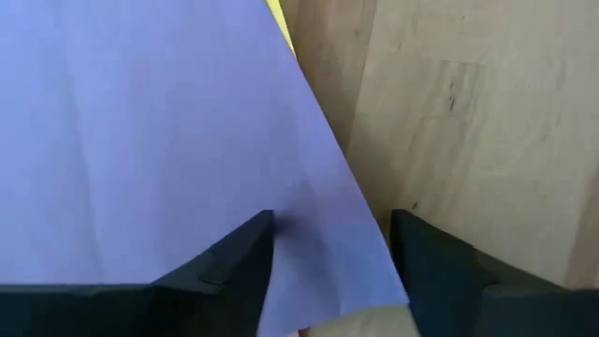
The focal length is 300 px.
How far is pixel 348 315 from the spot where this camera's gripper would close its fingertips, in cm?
3.4

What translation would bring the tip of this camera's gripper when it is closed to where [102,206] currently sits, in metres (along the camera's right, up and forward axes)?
(-0.086, 0.006, 0.005)

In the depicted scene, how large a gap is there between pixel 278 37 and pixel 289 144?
1.42 inches

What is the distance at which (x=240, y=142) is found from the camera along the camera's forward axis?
0.105 meters

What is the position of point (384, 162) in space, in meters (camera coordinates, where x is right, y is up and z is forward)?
(0.029, 0.003, 0.105)

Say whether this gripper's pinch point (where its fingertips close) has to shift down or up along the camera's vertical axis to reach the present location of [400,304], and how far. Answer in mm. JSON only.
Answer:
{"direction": "down", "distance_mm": 28}

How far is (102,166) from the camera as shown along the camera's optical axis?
0.372 ft

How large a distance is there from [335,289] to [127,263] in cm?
7.9

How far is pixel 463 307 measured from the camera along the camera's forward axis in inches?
2.55

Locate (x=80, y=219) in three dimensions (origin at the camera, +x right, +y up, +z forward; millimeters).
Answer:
(-86, -19, 116)

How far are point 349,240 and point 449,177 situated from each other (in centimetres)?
4.0

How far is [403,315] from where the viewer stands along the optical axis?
10.7cm

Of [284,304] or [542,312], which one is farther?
[284,304]

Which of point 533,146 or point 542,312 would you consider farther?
point 533,146

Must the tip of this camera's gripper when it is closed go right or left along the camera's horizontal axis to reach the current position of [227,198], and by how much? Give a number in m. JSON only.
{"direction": "left", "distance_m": 0.036}

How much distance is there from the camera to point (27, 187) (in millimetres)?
118

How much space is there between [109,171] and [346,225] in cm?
9.0

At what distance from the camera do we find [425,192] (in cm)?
10.3

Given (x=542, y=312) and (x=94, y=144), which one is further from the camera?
(x=94, y=144)

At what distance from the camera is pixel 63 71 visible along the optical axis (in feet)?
0.369

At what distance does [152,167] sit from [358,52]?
0.085 m

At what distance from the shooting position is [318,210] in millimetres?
102

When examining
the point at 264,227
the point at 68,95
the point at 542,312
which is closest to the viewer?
the point at 542,312

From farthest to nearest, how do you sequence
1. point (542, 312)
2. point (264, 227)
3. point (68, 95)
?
1. point (68, 95)
2. point (264, 227)
3. point (542, 312)

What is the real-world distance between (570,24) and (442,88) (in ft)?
0.135

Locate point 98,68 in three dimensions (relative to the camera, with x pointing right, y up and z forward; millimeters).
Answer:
(-75, 38, 110)

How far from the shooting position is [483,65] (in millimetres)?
98
